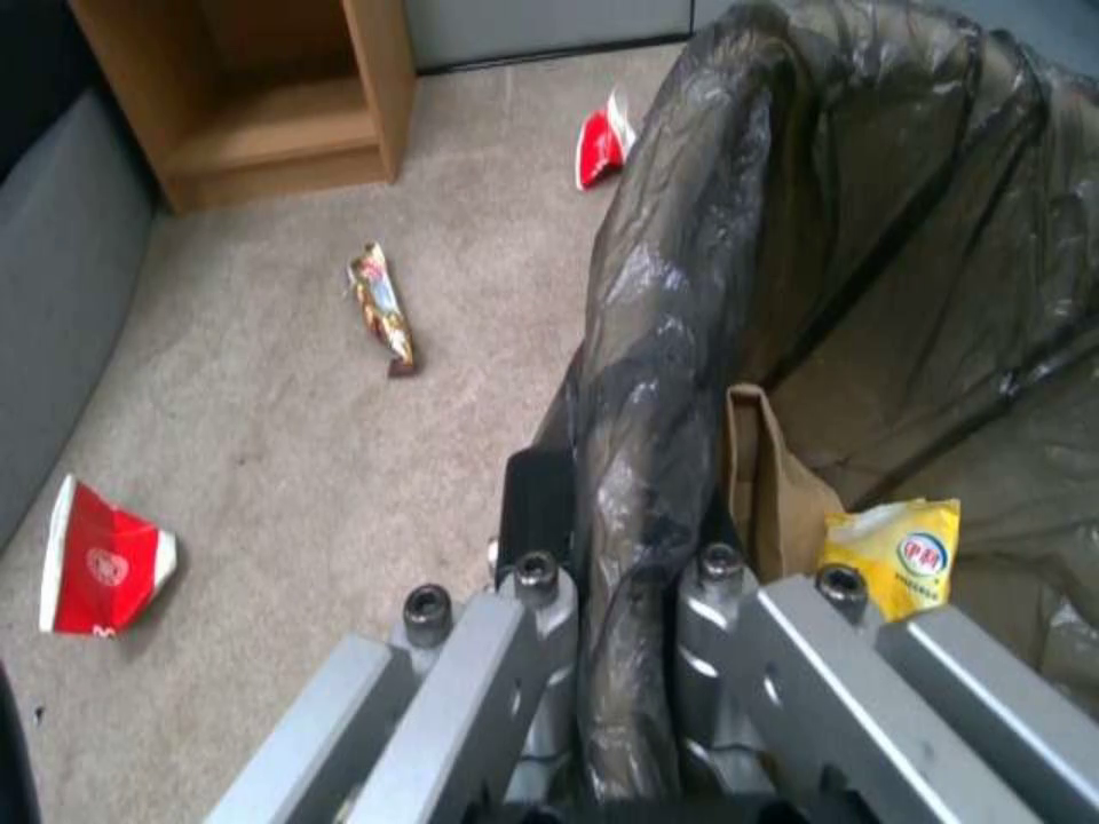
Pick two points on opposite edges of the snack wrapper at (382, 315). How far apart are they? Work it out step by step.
True size ≈ 17.5 cm
Endpoints: (362, 256), (403, 376)
Size in pixels = sqrt((403 - 362)^2 + (376 - 256)^2) = 127 px
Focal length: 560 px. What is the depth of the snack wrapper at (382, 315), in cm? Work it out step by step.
Depth = focal length * true size / size in pixels = 560 * 17.5 / 127 = 77.2 cm
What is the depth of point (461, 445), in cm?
66.0
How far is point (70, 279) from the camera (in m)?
0.74
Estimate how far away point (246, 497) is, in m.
0.65
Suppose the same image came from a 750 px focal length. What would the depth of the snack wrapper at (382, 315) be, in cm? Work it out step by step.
Depth = focal length * true size / size in pixels = 750 * 17.5 / 127 = 103.3 cm
